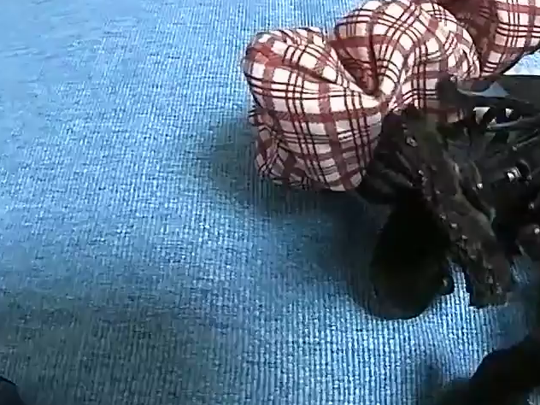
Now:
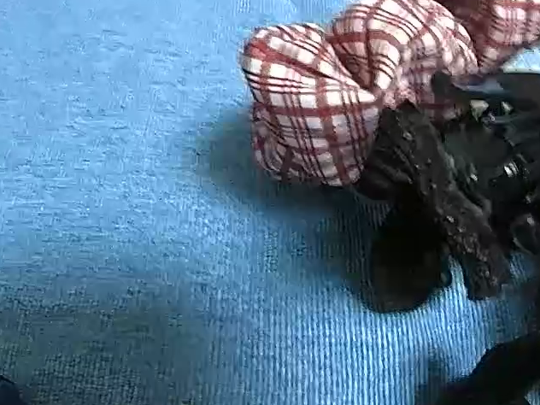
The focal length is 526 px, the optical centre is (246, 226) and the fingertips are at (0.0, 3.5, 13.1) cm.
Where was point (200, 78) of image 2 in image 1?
[201, 81]
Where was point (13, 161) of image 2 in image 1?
[11, 164]
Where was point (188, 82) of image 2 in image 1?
[188, 85]
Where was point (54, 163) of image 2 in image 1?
[53, 166]
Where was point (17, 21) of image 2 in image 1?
[16, 23]
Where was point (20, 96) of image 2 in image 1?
[19, 98]
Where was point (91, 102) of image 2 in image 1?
[91, 105]
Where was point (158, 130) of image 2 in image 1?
[158, 133]
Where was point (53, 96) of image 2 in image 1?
[51, 99]
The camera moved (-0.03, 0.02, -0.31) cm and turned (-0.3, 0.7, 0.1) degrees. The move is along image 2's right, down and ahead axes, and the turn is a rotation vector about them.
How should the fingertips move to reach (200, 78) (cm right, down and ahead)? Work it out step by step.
Match in image 1: (201, 81)
Lens distortion: small
Corrected for the turn = (201, 81) rotated by (0.3, -0.7, -0.1) degrees = (194, 78)
Disparity in x = 194 - 200 = -6 px, too small to triangulate
Estimated depth ≈ 16.0 cm
Right of the camera ≈ -1.5 cm
Down from the camera ≈ -4.7 cm
Offset = (right, down, depth) - fingertips = (-1.5, -4.7, 16.0) - (0.0, 3.5, 13.1) = (-1.5, -8.2, 2.9) cm
Between the fingers? no
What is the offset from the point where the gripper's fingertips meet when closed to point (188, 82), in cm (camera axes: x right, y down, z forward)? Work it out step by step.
Match in image 1: (188, 85)
Lens distortion: small
Corrected for the turn = (188, 85) rotated by (0.3, -0.7, -0.1) degrees = (181, 82)
Disparity in x = 181 - 188 = -7 px, too small to triangulate
Estimated depth ≈ 15.9 cm
Right of the camera ≈ -1.8 cm
Down from the camera ≈ -4.5 cm
Offset = (right, down, depth) - fingertips = (-1.8, -4.5, 15.9) - (0.0, 3.5, 13.1) = (-1.8, -8.0, 2.8) cm
Between the fingers? no
